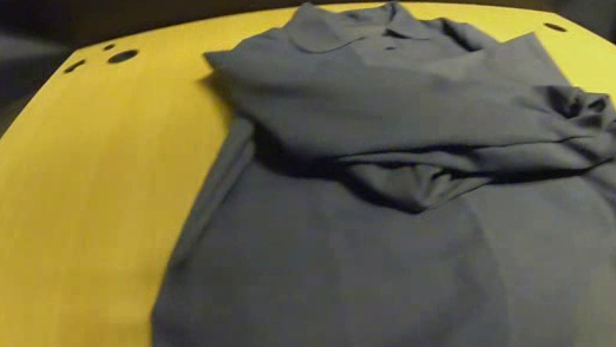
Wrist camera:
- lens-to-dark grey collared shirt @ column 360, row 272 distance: 213 mm
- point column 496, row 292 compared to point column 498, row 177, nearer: Point column 496, row 292
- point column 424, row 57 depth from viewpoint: 458 mm
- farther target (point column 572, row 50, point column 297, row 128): Point column 572, row 50
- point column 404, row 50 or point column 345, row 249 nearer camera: Point column 345, row 249
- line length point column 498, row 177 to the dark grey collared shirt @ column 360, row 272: 139 mm
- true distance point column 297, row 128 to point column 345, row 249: 107 mm
